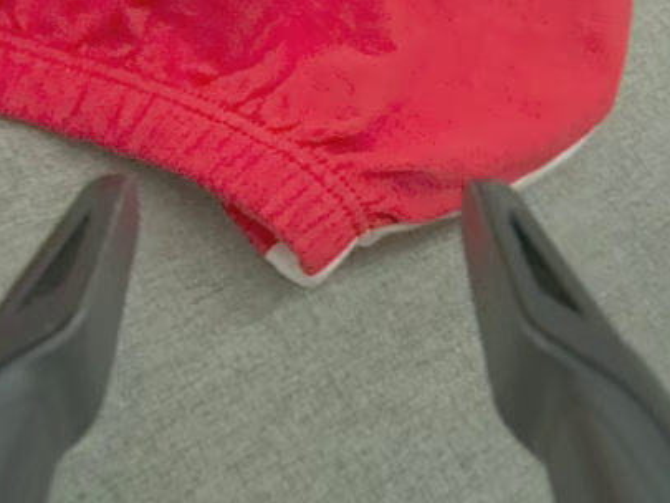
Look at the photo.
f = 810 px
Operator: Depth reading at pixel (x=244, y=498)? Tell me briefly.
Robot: Looks like 159 mm.
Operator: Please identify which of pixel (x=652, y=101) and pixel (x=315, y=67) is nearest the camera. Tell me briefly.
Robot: Pretty sure it's pixel (x=315, y=67).
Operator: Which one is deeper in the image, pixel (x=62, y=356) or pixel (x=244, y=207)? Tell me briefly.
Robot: It would be pixel (x=244, y=207).
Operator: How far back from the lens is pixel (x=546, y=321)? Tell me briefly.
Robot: Depth: 85 mm.
